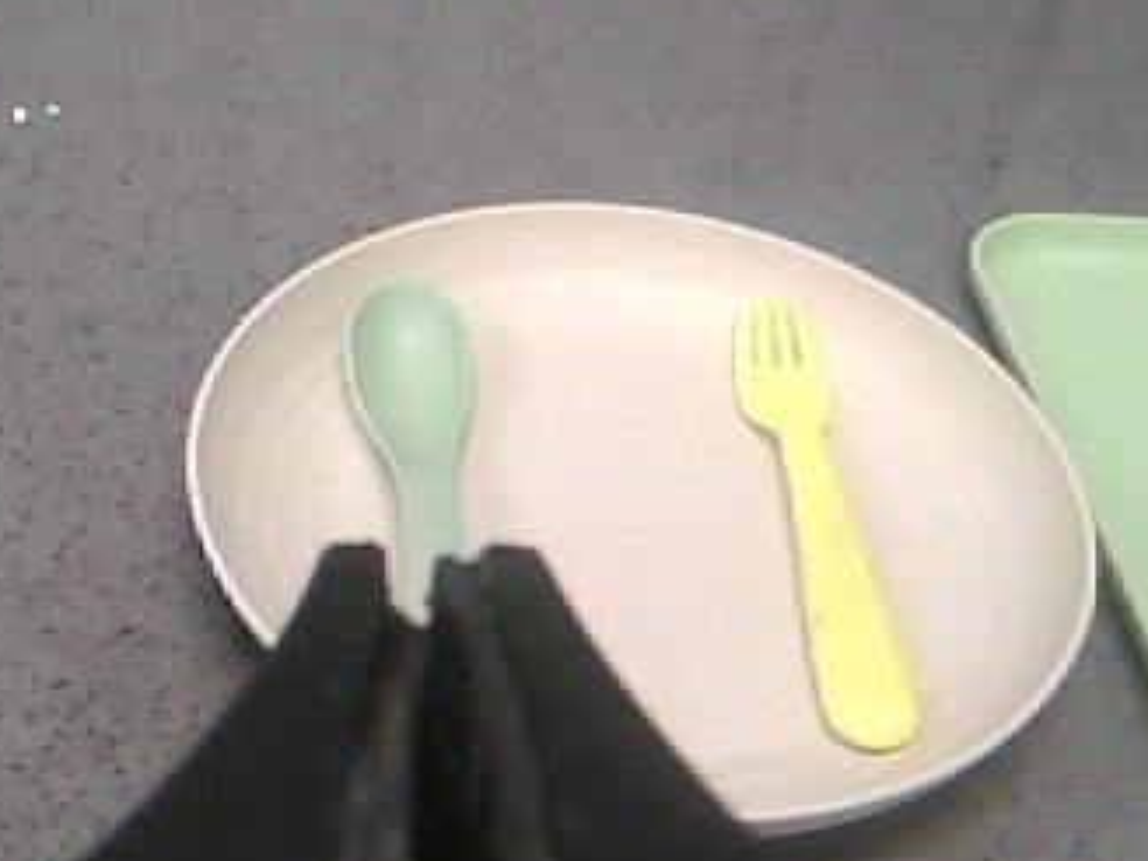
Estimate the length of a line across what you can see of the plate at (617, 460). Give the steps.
True span ≈ 22.3 cm
Edge pixels: (236, 332), (1075, 647)
Apparent span = sqrt((1075 - 236)^2 + (647 - 332)^2) = 896 px
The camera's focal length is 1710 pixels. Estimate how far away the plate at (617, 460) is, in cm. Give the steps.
Depth = focal length * true span / apparent span = 1710 * 22.3 / 896 = 42.6 cm
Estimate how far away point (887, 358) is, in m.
0.49
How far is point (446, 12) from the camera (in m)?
0.71
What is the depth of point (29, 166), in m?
0.59
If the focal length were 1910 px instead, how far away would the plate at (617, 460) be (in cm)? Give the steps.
Depth = focal length * true span / apparent span = 1910 * 22.3 / 896 = 47.5 cm
